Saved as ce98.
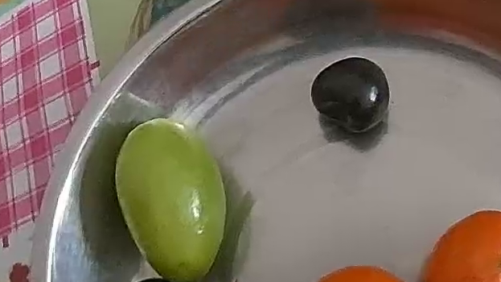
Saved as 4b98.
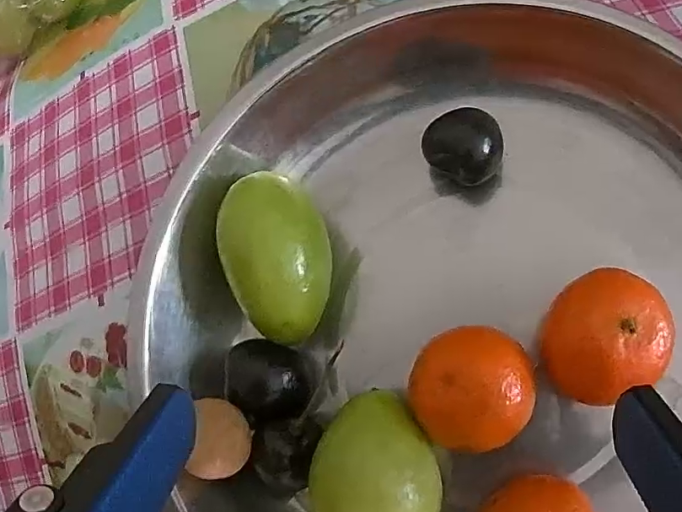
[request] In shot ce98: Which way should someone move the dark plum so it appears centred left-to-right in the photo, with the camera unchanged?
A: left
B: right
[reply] A
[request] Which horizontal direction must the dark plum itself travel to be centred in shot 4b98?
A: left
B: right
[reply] A
